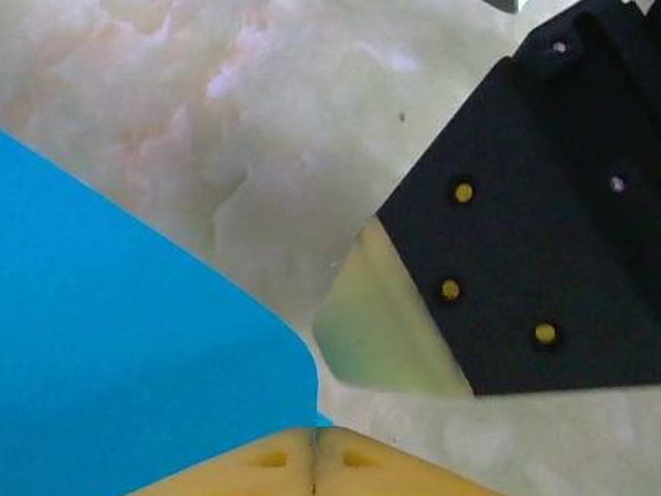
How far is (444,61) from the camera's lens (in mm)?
247

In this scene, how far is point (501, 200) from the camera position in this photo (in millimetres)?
106

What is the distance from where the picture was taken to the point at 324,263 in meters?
0.19

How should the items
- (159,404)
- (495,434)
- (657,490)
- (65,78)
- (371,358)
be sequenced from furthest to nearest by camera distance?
(657,490)
(495,434)
(65,78)
(159,404)
(371,358)

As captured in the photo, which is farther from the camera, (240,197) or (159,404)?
(240,197)

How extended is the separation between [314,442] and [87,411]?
3.13 inches

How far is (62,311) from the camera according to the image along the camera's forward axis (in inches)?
5.84

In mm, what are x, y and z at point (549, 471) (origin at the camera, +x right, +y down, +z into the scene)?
(70, 71, 202)

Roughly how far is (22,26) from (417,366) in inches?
5.65

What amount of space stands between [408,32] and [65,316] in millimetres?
168

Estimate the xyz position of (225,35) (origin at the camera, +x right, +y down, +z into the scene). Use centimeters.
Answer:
(-3.4, -7.0, 20.1)

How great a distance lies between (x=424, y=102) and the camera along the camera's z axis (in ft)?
0.76

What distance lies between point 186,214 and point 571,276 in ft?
0.35

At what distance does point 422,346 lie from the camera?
11.2 centimetres

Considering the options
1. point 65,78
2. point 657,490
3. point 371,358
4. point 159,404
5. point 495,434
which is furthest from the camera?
point 657,490

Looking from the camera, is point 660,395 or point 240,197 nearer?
point 240,197

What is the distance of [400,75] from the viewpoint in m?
0.23

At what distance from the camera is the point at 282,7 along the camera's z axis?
217 millimetres

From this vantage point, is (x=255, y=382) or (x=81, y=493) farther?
(x=255, y=382)

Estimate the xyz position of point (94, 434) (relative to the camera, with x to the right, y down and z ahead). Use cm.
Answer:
(-5.4, 4.3, 14.2)

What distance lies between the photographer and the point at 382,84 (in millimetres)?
227

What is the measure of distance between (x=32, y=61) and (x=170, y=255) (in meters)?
0.07
